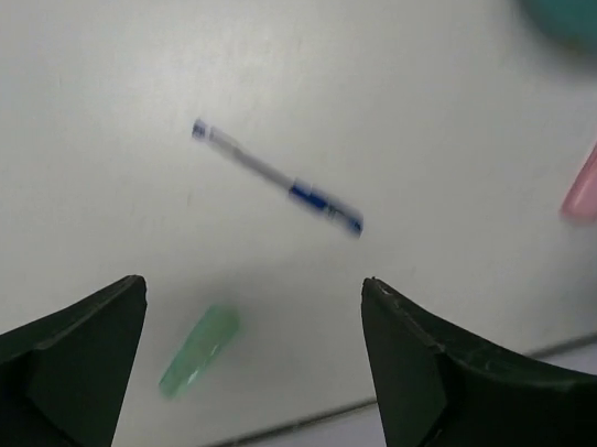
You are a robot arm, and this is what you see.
Before grasping the blue pen at <308, 195>, does the gripper need to go left? True or false?
False

Along the tool's pointing axis, how far past the tip is the blue pen at <308, 195>?
Roughly 15.7 cm ahead of the tips.

